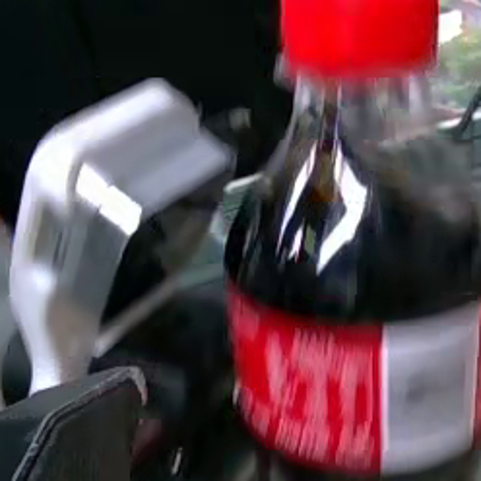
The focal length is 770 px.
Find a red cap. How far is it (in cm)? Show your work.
Location: (357, 16)
Edges: (282, 18), (437, 18)
Size in pixels = 437 - 282 = 155 px
Actual size ≈ 2.7 cm
Depth = focal length * actual size / size in pixels = 770 * 2.7 / 155 = 13.4 cm
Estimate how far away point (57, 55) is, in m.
0.62
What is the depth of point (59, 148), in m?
0.15
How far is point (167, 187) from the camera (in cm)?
15.8
